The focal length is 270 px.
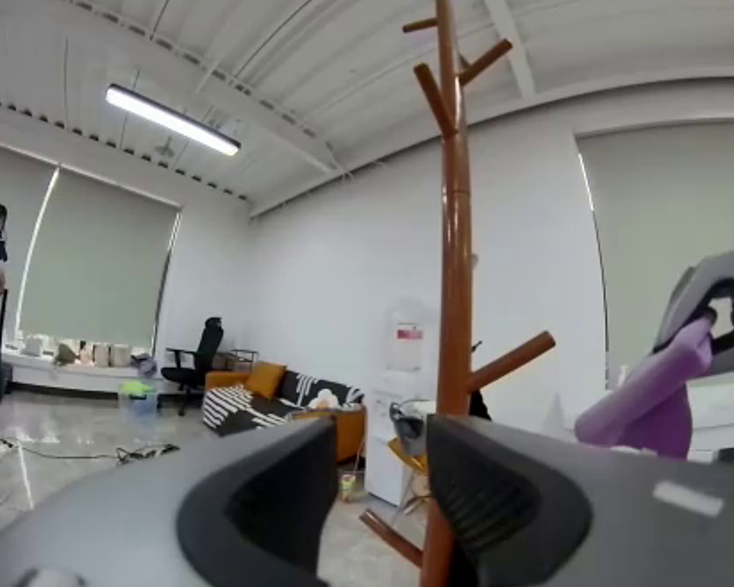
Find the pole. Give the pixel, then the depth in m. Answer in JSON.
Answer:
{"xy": [449, 281], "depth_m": 0.260}

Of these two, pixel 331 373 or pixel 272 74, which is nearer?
pixel 272 74

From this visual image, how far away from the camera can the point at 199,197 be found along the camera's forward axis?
125.42 inches

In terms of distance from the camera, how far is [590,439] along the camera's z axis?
158 millimetres

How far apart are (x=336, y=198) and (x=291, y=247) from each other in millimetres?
769

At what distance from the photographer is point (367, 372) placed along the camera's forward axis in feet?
6.784

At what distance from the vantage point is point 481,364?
154.4cm

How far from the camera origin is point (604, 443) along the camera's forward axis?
0.477 feet

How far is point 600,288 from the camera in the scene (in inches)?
47.10

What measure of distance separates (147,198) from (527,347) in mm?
4052

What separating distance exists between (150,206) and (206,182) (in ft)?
2.505

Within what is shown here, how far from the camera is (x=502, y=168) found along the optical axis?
1.646 m

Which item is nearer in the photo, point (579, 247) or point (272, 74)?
point (579, 247)

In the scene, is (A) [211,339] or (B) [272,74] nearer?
(B) [272,74]

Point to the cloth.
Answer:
[650,395]

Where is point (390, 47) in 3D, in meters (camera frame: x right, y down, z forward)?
(0.120, -1.579, 1.359)

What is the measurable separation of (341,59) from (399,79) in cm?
42.1

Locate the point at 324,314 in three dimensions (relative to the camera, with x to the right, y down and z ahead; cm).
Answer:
(-39.5, 19.8, 247.5)

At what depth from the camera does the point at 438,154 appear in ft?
6.561
